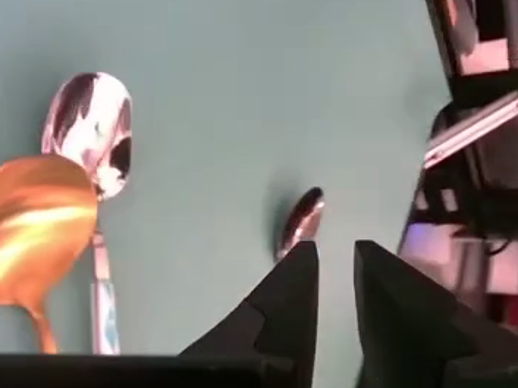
Give the straight-line distance between the gold spoon @ (18,225) and the tool tip.
[a] 0.7 in
[b] 1.3 in
[c] 2.2 in
[d] 3.7 in
d
tool tip to the silver spoon @ (91,130), distance please
[a] 4.1 in
[b] 2.4 in
a
